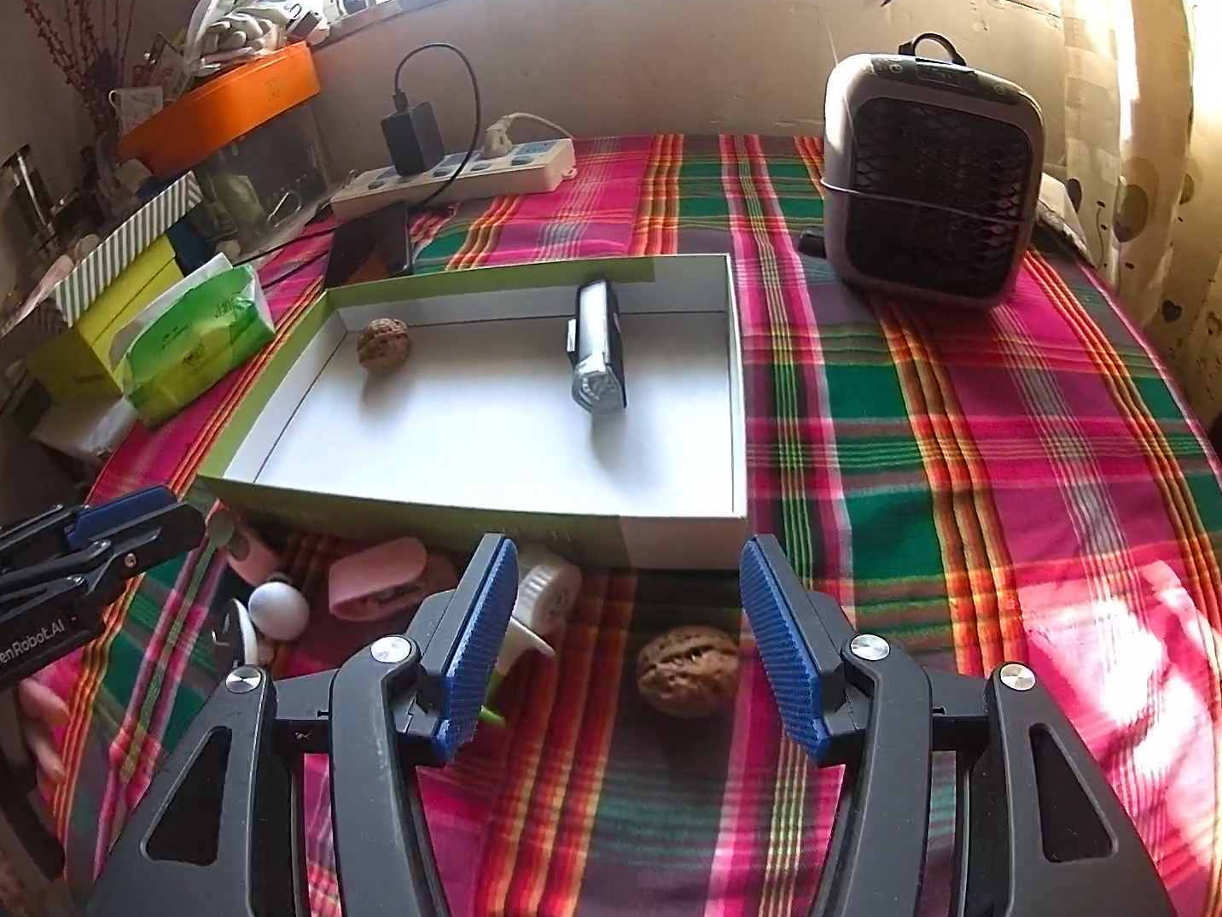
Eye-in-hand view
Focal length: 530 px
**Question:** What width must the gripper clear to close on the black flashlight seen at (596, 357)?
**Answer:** Looks like 2.6 centimetres.

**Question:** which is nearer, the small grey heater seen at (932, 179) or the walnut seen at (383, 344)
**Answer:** The small grey heater is nearer the lens.

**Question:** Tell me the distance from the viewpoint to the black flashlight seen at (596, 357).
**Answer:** 21.5 centimetres, roughly.

